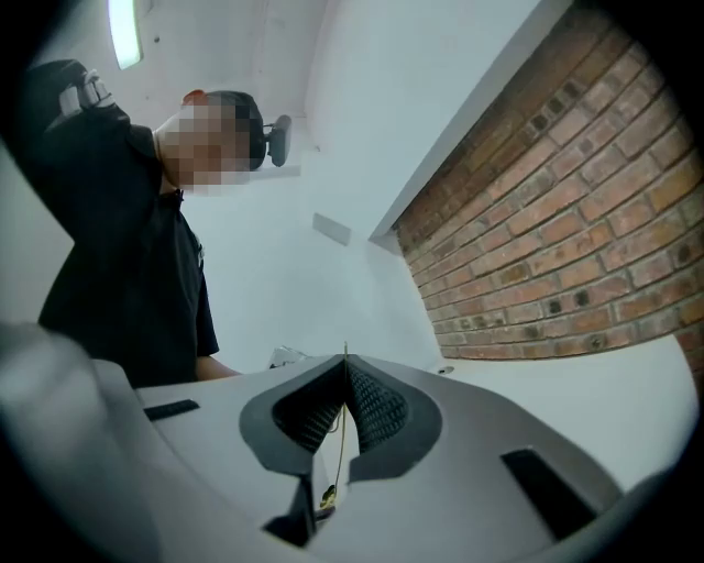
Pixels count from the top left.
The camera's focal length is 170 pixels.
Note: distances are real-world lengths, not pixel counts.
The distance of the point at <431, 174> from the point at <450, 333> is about 0.617 m.
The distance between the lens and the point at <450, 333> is 0.614 m.
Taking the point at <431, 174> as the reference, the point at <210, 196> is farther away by 0.369 m.
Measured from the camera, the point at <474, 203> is 0.421 m away.
